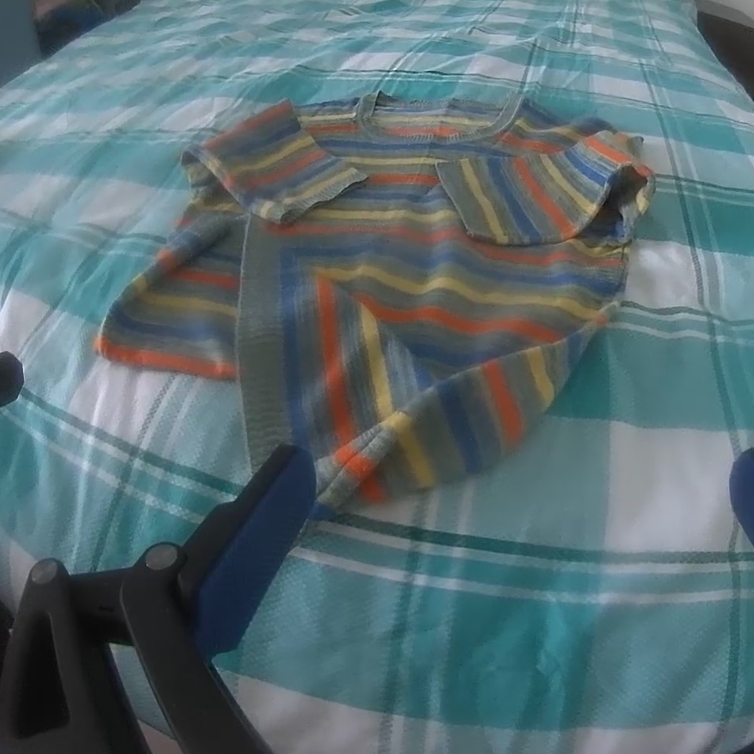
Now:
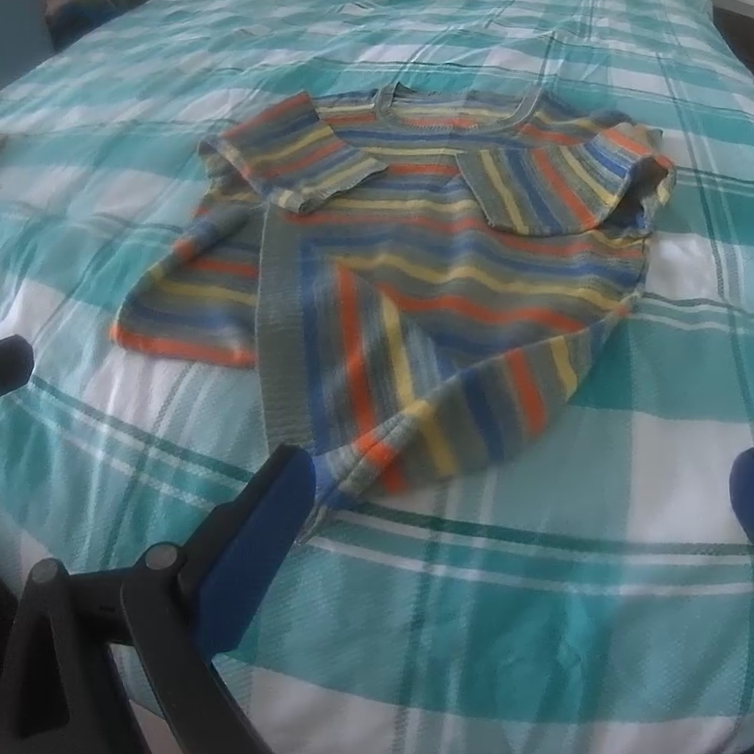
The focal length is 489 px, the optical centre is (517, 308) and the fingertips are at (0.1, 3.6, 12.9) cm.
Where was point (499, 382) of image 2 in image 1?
[476, 393]
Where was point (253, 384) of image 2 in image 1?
[234, 396]
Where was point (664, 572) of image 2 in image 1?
[644, 581]
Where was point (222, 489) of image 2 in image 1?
[206, 501]
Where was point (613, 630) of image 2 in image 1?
[594, 638]
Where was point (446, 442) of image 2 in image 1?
[424, 454]
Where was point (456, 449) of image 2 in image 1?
[434, 460]
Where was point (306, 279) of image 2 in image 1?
[286, 290]
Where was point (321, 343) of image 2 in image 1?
[301, 355]
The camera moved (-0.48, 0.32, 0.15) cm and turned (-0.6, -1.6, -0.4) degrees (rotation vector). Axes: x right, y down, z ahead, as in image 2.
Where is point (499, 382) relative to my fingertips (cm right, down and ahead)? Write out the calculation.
Match in image 1: (476, 393)
Lens distortion: small
Corrected for the turn = (476, 393) rotated by (0.6, 1.6, 0.4) degrees = (489, 387)
Parallax in x = 489 - 499 = -10 px
Pixels from centre = 489 - 517 = -28 px
Depth = (focal length * move right - pixels from centre * move ahead) / parallax = (489 * (-0.48) - (-28) * 0.15) / (-10) = (-234.72 - (-4.2)) / (-10) = -230.52 / (-10) = 23.1 cm
Right of the camera = (x - centre x) * depth / focal length = (499 - 517) * 23.1 / 489 = -0.9 cm
Down from the camera = (y - centre y) * depth / focal length = (382 - 308) * 23.1 / 489 = 3.5 cm
From the fingertips = (right, down, depth) - fingertips = (-0.9, 3.5, 23.1) - (0.1, 3.6, 12.9) = (-1.0, -0.1, 10.2) cm
Between the fingers? no
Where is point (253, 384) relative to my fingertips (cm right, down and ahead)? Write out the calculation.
Match in image 1: (234, 396)
Lens distortion: too large to triangulate
Depth ≈ 24.3 cm
Right of the camera ≈ -14.8 cm
Down from the camera ≈ 4.2 cm
From the fingertips = (right, down, depth) - fingertips = (-14.8, 4.2, 24.3) - (0.1, 3.6, 12.9) = (-14.9, 0.6, 11.4) cm
Between the fingers? no
